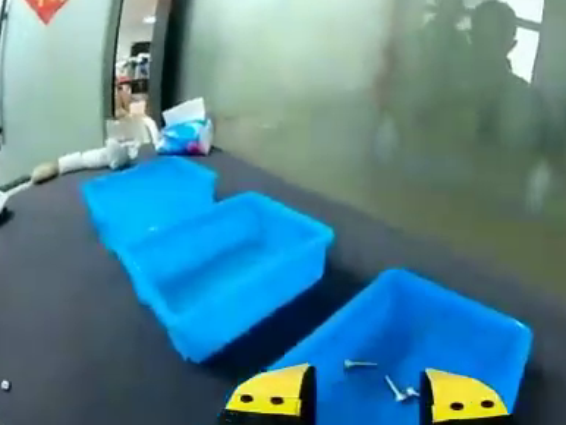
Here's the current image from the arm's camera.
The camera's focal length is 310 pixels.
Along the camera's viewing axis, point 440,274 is 298mm out.
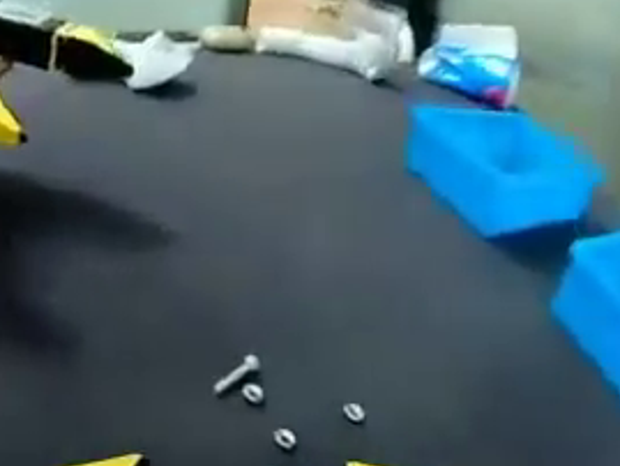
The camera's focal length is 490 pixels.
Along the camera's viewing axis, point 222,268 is 266mm out.
